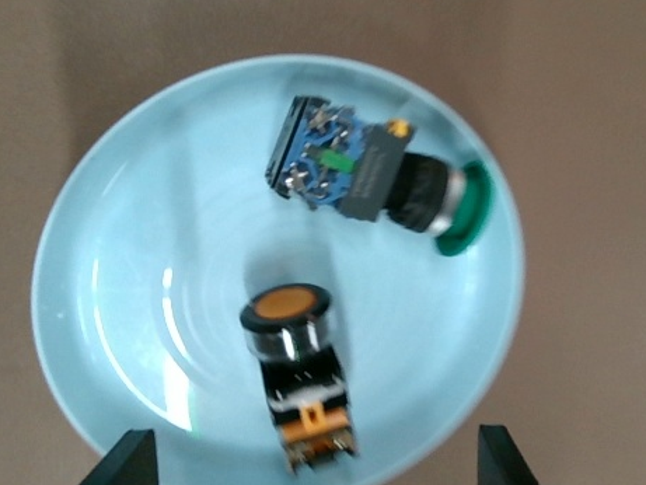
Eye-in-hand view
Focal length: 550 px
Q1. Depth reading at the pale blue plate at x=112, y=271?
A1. That's 20.0 cm.

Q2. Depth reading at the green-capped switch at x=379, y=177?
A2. That's 18.3 cm.

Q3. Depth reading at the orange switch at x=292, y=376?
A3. That's 20.1 cm.

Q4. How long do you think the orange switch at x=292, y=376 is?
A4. Best guess, 7.3 cm.

